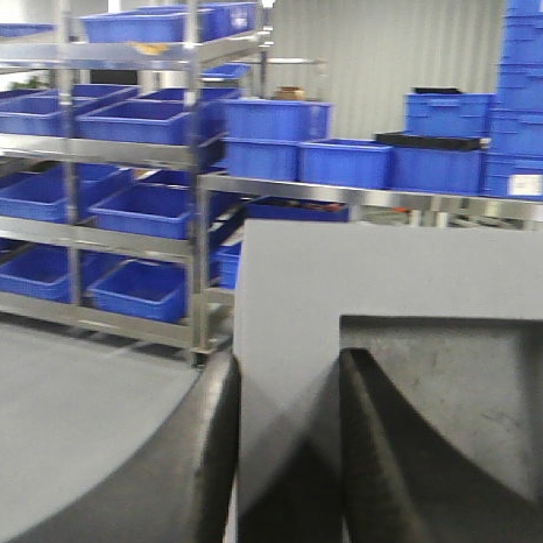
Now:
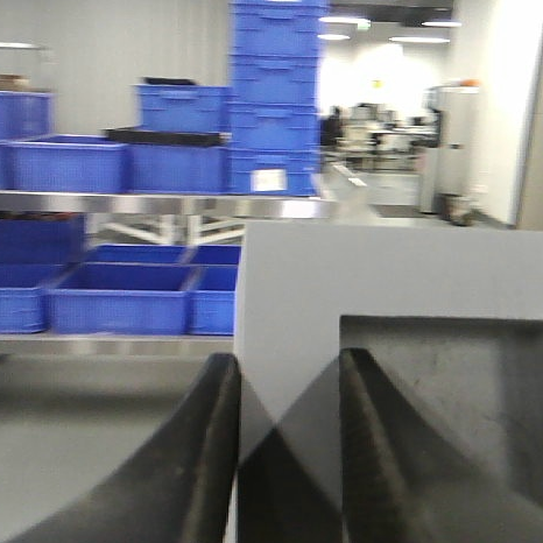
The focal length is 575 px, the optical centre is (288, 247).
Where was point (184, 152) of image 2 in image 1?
[444, 155]
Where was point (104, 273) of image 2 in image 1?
hidden
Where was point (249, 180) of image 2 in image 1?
[506, 183]
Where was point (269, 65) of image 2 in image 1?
[538, 74]
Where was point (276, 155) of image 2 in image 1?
[536, 160]
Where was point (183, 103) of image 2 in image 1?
[447, 110]
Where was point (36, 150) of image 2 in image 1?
[319, 150]
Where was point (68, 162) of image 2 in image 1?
[344, 161]
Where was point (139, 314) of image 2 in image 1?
hidden
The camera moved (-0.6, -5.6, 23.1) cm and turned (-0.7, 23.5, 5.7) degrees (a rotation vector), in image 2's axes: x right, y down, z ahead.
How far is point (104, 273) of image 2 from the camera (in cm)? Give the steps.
In image 1: hidden, so can't triangulate
Estimated depth: about 227.5 cm
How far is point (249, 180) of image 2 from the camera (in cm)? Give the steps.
In image 1: (506, 183)
Lens distortion: small
Without the rotation = (506, 183) rotated by (0.7, -23.5, -5.7) degrees = (254, 171)
Parallax in y = 171 - 180 = -9 px, too small to triangulate
Estimated depth: about 203.3 cm
